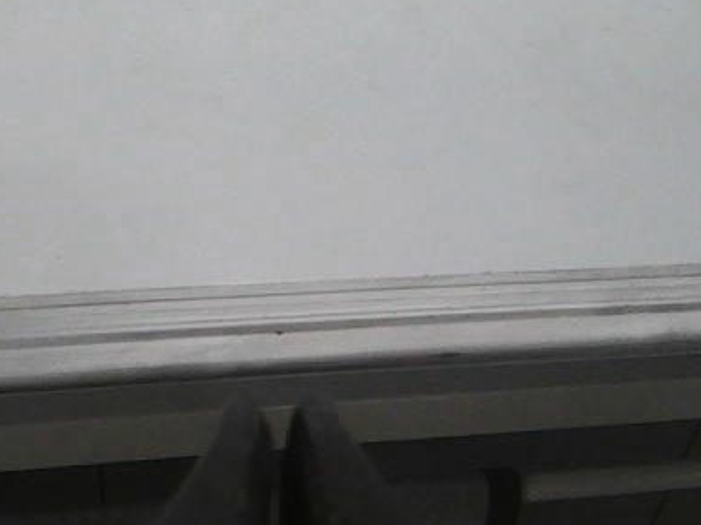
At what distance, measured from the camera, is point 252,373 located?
7.81 inches

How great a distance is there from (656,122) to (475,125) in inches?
1.84

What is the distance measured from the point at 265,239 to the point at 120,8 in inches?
2.46

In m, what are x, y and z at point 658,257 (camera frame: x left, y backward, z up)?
(-0.075, -0.227, 0.001)

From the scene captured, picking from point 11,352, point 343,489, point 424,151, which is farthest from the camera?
point 424,151

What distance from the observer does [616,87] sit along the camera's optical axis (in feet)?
0.738

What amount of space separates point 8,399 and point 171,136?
0.067 metres

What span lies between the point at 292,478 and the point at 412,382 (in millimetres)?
115

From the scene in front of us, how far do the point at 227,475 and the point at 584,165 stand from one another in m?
0.156

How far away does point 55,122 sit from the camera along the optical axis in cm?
19.4

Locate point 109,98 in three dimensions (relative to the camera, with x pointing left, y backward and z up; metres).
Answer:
(0.054, -0.197, 0.037)

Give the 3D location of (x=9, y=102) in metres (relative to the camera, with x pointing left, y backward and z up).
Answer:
(0.075, -0.192, 0.035)

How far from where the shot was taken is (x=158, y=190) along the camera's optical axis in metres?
0.199

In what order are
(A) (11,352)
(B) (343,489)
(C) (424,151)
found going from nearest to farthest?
(B) (343,489) < (A) (11,352) < (C) (424,151)

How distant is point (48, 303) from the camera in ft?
0.632

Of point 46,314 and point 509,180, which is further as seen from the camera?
point 509,180

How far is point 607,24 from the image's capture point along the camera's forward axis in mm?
225

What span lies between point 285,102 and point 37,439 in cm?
9.3

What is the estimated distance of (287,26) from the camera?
20.6 centimetres

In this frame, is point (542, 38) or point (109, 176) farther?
point (542, 38)

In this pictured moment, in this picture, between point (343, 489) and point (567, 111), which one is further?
point (567, 111)

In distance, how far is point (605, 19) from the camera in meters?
0.225

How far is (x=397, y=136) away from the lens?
8.34 inches
